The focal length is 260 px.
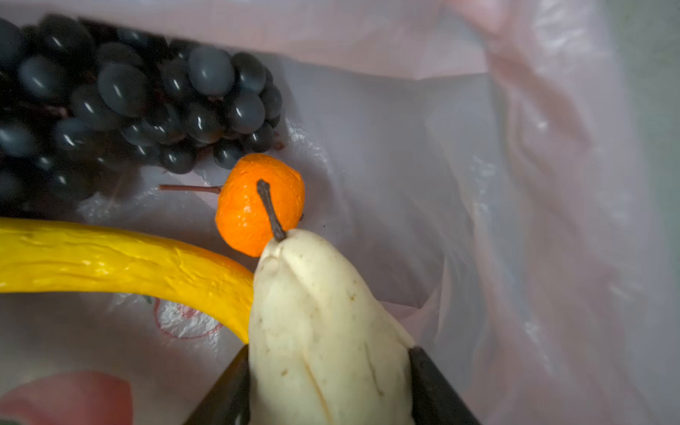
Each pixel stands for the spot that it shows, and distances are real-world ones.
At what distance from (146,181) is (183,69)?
0.236 feet

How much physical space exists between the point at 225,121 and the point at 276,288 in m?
0.08

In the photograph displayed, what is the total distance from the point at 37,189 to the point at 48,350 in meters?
0.08

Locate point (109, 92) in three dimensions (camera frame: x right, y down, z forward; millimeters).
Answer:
(-89, -43, 98)

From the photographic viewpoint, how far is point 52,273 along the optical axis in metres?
0.10

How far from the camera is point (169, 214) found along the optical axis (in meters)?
0.15

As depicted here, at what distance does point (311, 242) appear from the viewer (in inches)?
3.57

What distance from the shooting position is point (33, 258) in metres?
0.09

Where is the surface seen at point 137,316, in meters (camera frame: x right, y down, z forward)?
(-0.114, 0.055, 0.144)

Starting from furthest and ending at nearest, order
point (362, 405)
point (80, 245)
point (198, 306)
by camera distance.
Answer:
1. point (198, 306)
2. point (80, 245)
3. point (362, 405)

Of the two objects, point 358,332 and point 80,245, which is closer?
point 358,332

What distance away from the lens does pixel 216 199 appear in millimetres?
162

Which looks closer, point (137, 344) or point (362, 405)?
point (362, 405)

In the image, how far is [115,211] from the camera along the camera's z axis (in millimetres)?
143

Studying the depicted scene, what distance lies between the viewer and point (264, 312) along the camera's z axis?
0.08m

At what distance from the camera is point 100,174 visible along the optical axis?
5.37 inches

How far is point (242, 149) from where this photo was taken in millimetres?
151

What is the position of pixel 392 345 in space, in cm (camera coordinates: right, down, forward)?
(1.6, 3.9, 8.2)

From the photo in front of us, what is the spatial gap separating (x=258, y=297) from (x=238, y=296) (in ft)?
0.19

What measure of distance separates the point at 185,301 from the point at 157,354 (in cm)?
5.1

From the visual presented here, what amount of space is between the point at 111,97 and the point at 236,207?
0.06 m

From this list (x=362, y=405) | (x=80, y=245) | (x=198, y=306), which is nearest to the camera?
(x=362, y=405)

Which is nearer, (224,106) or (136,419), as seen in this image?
(224,106)
